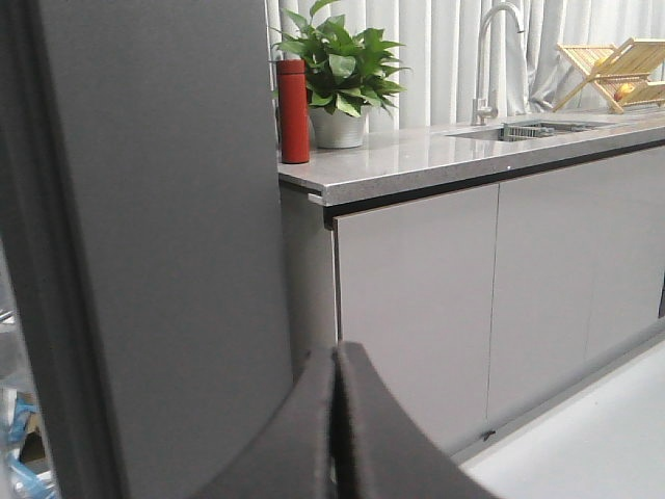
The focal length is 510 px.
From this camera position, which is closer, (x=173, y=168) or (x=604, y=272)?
(x=173, y=168)

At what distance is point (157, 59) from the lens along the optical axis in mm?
713

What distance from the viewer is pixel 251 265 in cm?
87.7

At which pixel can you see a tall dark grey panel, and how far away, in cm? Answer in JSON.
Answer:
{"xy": [157, 239], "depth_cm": 74.3}

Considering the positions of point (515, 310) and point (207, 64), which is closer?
point (207, 64)

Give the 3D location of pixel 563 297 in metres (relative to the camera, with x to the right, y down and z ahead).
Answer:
(0.747, 0.194, 1.684)

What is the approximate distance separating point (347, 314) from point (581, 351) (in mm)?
1146

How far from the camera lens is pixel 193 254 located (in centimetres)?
79.0

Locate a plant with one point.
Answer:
(343, 62)

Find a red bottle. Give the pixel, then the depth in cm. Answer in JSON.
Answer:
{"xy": [293, 109], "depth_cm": 115.0}

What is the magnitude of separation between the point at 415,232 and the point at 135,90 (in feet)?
2.330

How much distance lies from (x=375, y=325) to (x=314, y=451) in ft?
3.652

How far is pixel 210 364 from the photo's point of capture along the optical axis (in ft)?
2.746

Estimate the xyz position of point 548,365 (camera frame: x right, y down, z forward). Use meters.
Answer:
(0.705, 0.422, 1.708)

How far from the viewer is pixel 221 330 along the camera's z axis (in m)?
0.845

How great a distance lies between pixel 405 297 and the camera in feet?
4.009

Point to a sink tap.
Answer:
[480, 75]

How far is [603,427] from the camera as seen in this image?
154.1 centimetres

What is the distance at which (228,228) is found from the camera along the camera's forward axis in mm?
830

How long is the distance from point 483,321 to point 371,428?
1446mm

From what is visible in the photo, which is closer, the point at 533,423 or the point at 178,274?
the point at 178,274
